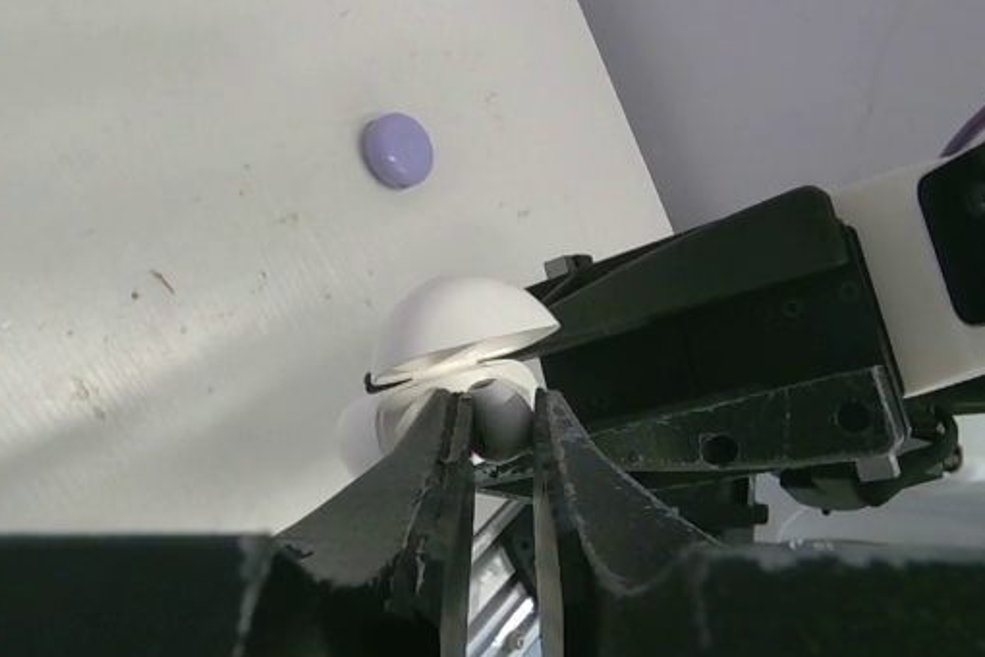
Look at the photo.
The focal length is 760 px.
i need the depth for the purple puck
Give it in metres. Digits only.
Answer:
0.492
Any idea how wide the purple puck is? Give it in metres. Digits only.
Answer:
0.046
